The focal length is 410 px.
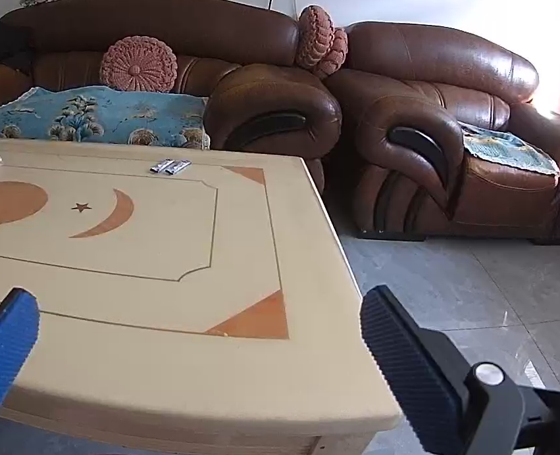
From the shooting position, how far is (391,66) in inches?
75.65

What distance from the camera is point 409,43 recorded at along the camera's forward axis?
1.91m

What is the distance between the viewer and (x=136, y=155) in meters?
0.94

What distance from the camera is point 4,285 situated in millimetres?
452

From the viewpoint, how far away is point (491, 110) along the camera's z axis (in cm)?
198.5

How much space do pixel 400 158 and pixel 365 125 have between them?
0.627ft

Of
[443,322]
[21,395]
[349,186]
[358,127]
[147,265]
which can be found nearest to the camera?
[21,395]

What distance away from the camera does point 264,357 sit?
44.4cm

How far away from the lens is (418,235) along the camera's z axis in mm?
1705

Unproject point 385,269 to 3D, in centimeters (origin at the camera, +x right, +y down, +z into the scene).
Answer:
(40.8, 16.4, 151.4)

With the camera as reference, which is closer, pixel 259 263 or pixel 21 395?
pixel 21 395

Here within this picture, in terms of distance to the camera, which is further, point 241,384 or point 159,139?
point 159,139

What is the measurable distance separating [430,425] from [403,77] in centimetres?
211.6

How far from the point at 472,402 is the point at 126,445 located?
44.7 centimetres

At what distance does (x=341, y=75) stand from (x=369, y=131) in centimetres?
57.0

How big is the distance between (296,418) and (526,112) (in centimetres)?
227.8

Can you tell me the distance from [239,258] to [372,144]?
3.303 ft

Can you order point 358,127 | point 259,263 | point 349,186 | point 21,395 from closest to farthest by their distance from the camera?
point 21,395 < point 259,263 < point 358,127 < point 349,186

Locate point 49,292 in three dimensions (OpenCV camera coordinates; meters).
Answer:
(-0.295, 0.094, 0.463)

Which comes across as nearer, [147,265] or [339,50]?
[147,265]

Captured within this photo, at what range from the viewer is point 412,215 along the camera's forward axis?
165.2cm

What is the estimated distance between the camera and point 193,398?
1.238 feet

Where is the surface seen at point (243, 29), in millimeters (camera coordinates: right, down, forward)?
(-153, -956, 1799)
